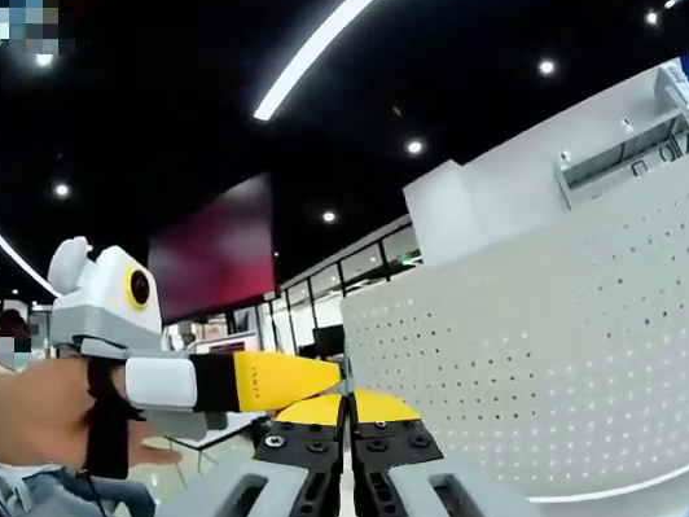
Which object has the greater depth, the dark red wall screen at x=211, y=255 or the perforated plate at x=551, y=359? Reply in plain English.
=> Out of the dark red wall screen at x=211, y=255 and the perforated plate at x=551, y=359, the one further from the camera is the dark red wall screen.
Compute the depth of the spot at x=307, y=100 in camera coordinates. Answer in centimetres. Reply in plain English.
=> The spot at x=307, y=100 is at a depth of 220.9 centimetres.
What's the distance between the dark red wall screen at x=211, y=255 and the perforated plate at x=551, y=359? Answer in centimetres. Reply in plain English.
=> The direct distance between the dark red wall screen at x=211, y=255 and the perforated plate at x=551, y=359 works out to 80.2 centimetres.
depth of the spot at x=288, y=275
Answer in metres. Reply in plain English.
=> From the viewpoint of this photo, the spot at x=288, y=275 is 5.629 metres away.
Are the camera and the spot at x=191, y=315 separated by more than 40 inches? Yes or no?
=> no
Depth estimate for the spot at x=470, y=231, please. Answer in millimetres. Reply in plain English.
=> The spot at x=470, y=231 sits 2518 millimetres from the camera.
